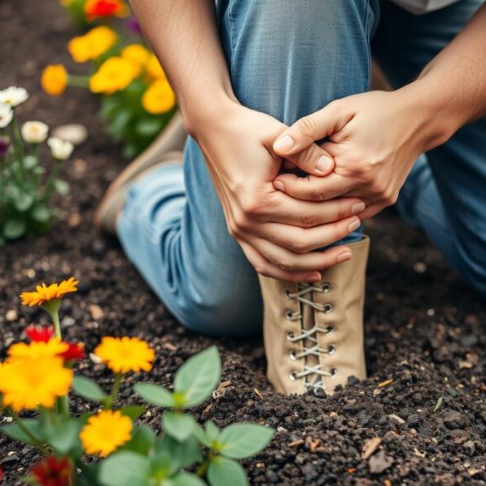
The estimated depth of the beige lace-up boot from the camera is 1.21 metres.
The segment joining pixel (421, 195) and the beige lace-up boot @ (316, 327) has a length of 0.33 metres.
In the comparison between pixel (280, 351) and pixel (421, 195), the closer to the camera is pixel (280, 351).
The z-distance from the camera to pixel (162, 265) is 1.34 metres.
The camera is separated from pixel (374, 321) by 1.34 metres.
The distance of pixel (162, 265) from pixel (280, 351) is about 0.20 metres.
